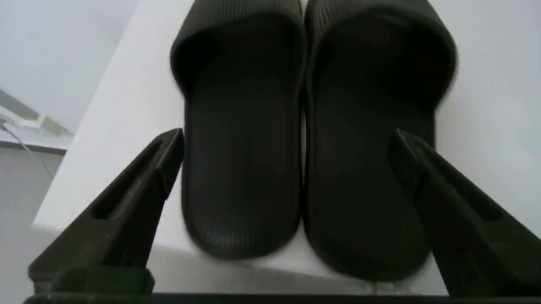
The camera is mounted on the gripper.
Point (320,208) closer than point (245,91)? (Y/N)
Y
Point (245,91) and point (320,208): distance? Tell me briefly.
Straight-line distance, point (245,91) to point (320,208): 9.2 cm.
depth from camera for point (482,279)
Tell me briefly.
Point (482,279) is at a depth of 7.3 cm.
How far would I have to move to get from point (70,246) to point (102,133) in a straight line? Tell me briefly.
The direct distance between point (70,246) and point (102,133) works out to 15.1 cm.
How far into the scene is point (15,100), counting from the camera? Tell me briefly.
In camera coordinates, point (15,100) has a depth of 72.3 cm.
